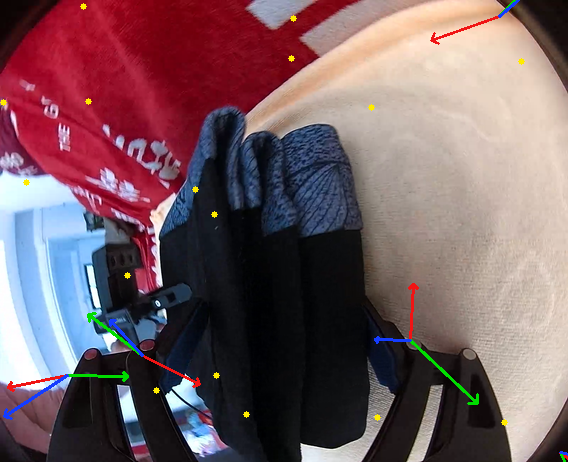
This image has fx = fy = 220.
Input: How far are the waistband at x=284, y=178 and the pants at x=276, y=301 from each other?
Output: Approx. 2.1 inches
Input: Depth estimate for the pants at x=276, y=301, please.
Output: Approx. 3.3 inches
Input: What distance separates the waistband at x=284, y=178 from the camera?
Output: Approx. 3.6 inches
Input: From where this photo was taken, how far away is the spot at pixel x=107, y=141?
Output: Approx. 10.8 inches
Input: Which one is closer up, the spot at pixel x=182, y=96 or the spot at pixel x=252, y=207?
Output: The spot at pixel x=252, y=207
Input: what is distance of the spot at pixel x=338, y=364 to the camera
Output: Approx. 3.2 inches
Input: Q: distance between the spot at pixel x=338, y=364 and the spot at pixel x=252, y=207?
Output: Approx. 3.0 inches
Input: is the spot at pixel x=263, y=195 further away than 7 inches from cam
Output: No
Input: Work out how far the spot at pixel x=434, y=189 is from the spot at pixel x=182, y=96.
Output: Approx. 7.2 inches
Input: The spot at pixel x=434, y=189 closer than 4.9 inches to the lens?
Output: Yes
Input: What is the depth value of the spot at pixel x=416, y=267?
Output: Approx. 3.3 inches
